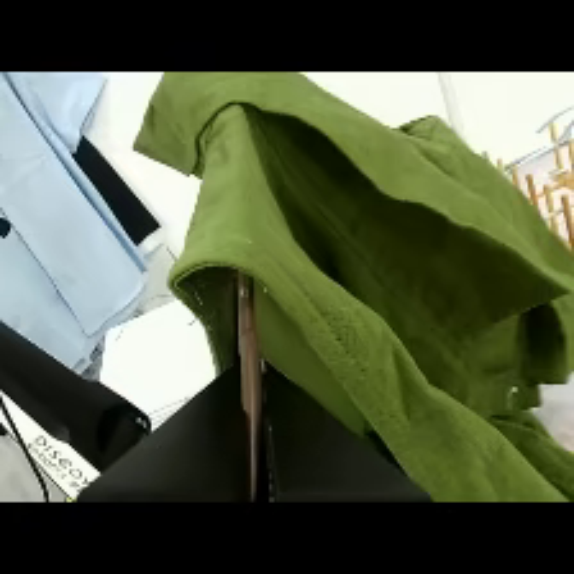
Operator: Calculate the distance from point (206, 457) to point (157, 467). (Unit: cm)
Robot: It's about 0.9 cm.
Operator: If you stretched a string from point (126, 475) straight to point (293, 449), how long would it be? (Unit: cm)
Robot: Somewhere around 3.0 cm.
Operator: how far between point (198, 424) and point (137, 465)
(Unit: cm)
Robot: About 1.8 cm, straight-line.
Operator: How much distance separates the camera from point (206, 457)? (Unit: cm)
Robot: It's 10.9 cm away.
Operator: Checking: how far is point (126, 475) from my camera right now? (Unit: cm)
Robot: 10.5 cm, roughly.
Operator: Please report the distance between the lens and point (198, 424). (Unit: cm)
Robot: I'd say 12.2 cm.
